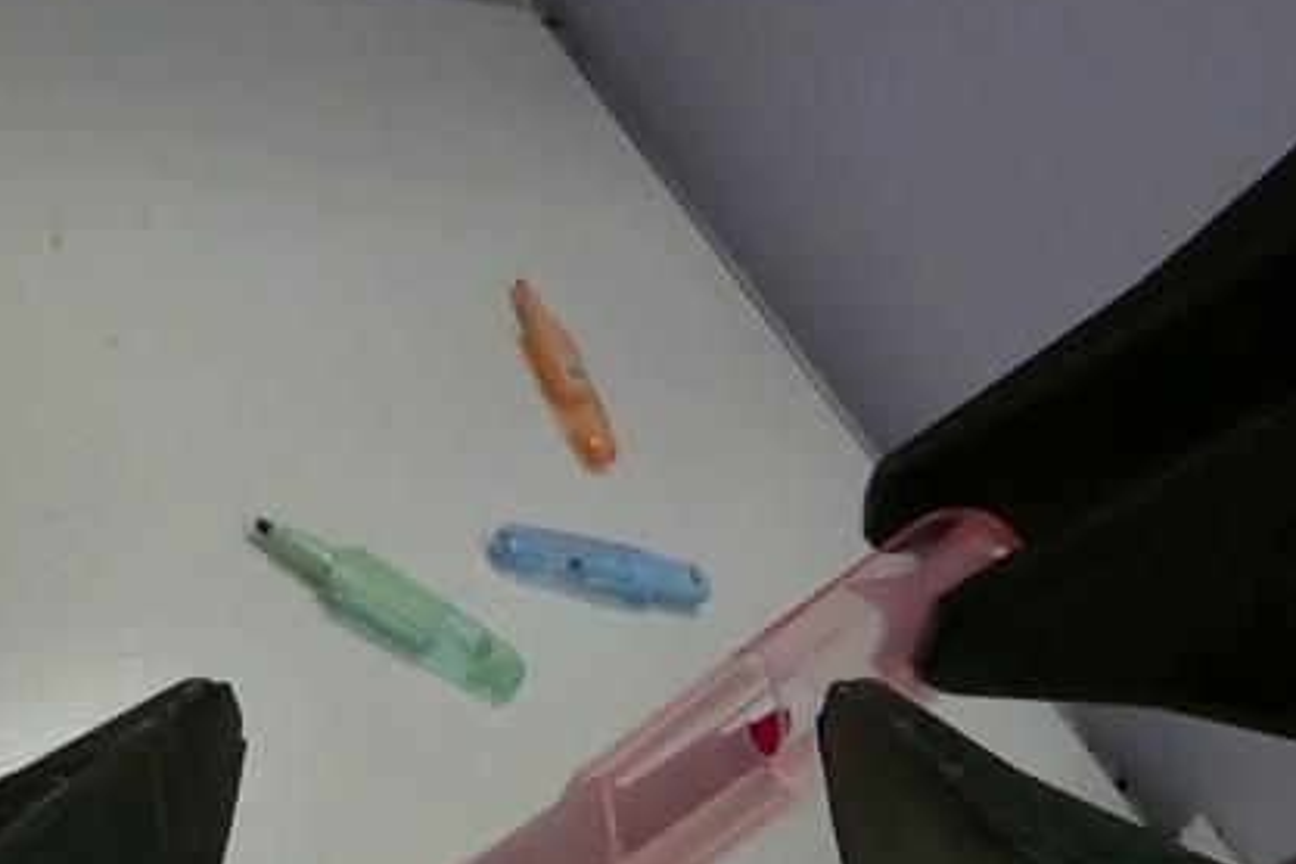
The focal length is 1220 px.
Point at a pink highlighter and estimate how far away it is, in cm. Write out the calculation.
Pixel: (728, 756)
Endpoints: (672, 704), (762, 822)
Size in pixels = sqrt((762 - 672)**2 + (822 - 704)**2) = 148 px
Physical size ~ 2.1 cm
Distance = focal length * physical size / size in pixels = 1220 * 2.1 / 148 = 17.3 cm
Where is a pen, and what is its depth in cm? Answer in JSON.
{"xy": [548, 343], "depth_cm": 61.3}
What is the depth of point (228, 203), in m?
0.546
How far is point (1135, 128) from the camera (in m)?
0.691
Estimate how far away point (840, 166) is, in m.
0.806
